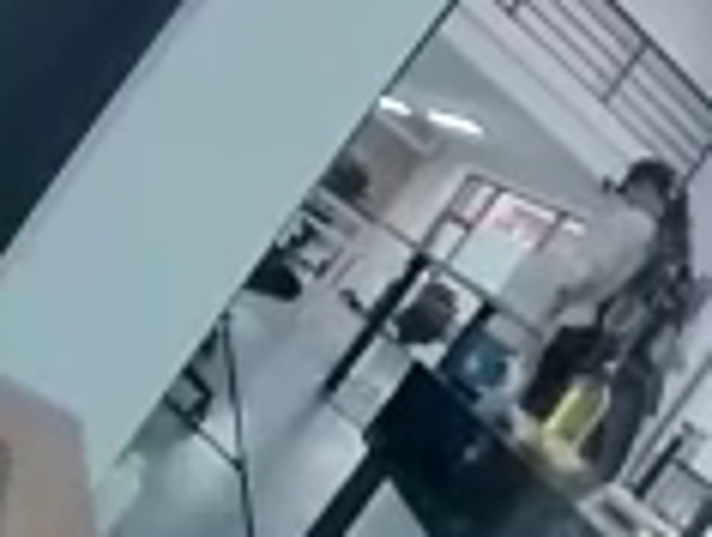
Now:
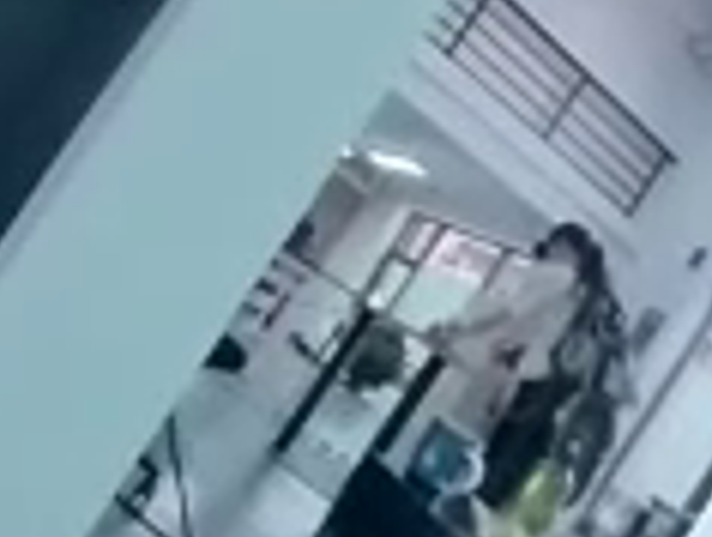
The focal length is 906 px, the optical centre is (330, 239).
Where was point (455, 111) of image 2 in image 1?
[515, 70]
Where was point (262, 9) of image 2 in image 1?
out of view
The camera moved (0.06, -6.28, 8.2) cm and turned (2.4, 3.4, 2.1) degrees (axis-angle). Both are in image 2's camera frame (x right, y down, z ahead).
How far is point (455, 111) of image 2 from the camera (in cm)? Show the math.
Match in image 1: (515, 70)
Lens distortion: small
Without the rotation = (515, 70) rotated by (-2.4, -3.4, -2.1) degrees = (453, 105)
Parallax in y = 105 - 111 = -6 px, too small to triangulate
Estimated depth ≈ 681.9 cm
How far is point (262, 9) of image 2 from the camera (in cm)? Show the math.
Match in image 1: out of view, so can't triangulate
Estimated depth ≈ 87.3 cm
